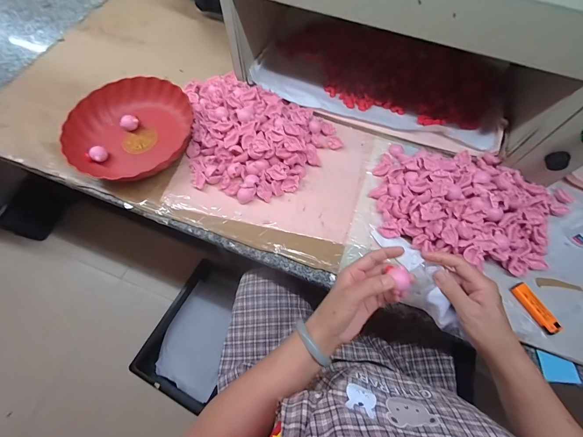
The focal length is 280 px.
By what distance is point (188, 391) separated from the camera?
1031 mm

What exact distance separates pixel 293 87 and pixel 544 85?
44.3cm

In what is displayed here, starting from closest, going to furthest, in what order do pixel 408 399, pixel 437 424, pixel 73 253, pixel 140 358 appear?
pixel 437 424 → pixel 408 399 → pixel 140 358 → pixel 73 253

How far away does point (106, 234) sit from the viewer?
55.32 inches

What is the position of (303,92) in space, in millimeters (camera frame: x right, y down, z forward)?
(26, -282, 626)

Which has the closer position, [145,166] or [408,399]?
[408,399]

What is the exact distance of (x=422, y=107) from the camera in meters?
0.597

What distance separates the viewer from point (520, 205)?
19.01 inches

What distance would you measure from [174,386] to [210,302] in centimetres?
31.7

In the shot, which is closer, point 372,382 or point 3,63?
point 372,382

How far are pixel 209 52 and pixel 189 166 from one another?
0.369 m

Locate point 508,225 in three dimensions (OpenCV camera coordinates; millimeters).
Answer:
(379, 12, 488)

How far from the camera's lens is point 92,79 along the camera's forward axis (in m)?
0.665

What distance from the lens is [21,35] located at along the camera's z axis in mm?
748

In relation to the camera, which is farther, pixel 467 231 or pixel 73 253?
pixel 73 253

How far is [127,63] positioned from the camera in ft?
2.251

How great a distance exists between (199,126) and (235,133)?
0.096 metres

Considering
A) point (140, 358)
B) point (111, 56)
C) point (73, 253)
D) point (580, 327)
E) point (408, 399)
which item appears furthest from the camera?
point (73, 253)

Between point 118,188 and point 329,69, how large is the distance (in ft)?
1.775

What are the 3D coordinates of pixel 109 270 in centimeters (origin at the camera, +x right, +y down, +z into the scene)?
(-80.5, 23.2, 123.6)

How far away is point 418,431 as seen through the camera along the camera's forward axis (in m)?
0.273

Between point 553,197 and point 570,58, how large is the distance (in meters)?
0.280

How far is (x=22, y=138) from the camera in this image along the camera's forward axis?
0.595 metres
